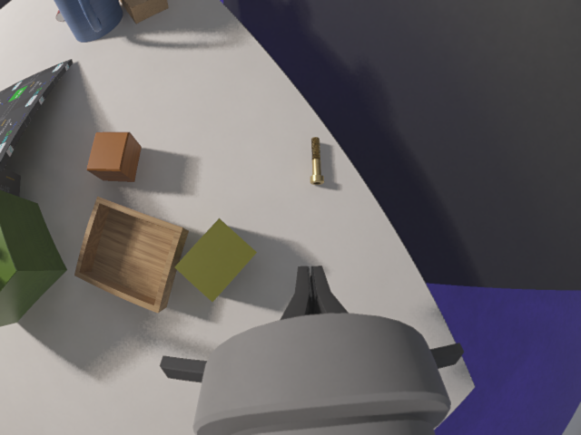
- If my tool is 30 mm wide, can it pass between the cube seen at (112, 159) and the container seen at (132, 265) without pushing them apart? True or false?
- False.
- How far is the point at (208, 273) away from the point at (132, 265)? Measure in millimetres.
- ~75 mm.
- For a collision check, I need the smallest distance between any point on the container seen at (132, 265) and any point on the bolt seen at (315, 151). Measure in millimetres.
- ~109 mm.
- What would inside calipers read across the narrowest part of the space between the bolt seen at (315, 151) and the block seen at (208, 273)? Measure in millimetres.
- ~76 mm.
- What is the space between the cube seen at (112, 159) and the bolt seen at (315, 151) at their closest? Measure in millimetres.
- ~152 mm.
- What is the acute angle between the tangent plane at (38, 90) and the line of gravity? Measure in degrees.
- ~66 deg.
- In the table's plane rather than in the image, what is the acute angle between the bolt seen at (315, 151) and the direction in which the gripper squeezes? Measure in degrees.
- ~90 deg.
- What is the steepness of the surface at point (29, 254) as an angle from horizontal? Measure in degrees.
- ~90 deg.
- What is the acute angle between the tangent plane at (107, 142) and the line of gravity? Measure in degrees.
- ~90 deg.
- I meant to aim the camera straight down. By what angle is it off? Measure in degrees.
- ~14 deg.
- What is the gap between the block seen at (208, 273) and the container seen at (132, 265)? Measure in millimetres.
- ~5 mm.
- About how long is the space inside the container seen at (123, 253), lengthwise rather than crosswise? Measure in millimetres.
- ~70 mm.
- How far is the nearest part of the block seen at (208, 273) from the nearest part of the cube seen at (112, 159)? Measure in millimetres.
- ~83 mm.
